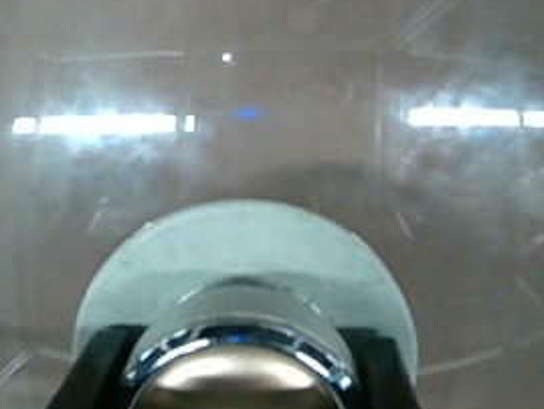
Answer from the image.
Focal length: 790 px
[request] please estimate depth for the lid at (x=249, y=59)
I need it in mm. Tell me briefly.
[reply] The camera is 200 millimeters from the lid at (x=249, y=59).
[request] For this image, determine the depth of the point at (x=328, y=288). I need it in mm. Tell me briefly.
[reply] It's 164 millimeters away.
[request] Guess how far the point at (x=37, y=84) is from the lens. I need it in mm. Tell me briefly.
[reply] 201 millimeters, roughly.
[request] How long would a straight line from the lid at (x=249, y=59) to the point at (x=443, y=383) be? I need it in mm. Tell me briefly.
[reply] ~105 millimeters
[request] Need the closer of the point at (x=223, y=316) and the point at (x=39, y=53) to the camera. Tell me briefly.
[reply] The point at (x=223, y=316), I think.
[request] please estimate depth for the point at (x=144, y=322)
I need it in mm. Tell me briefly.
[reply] Maybe 161 millimeters.
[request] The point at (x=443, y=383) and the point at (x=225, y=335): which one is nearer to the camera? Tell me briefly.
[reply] I'd say the point at (x=225, y=335).
